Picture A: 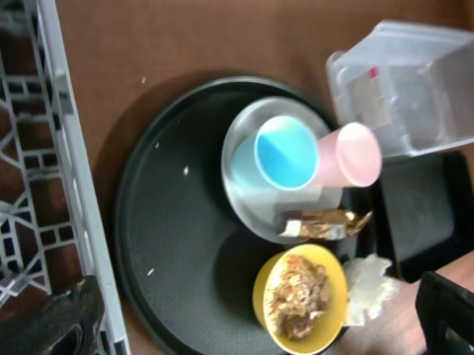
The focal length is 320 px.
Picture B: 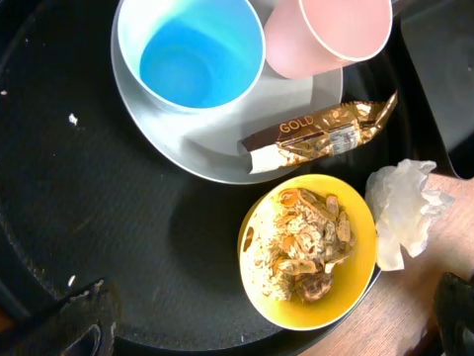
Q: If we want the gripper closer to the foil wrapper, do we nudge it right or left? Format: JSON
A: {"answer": "right"}
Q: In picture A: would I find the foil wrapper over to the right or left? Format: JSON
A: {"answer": "right"}
